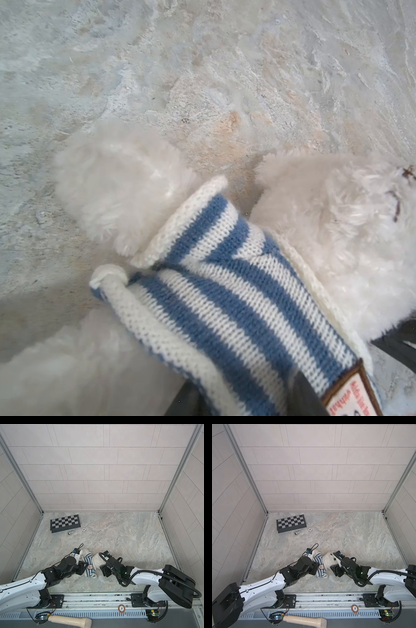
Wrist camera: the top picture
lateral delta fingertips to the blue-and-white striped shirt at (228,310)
Left by 0.5 cm.
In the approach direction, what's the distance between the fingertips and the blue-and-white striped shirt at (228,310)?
1.2 cm.
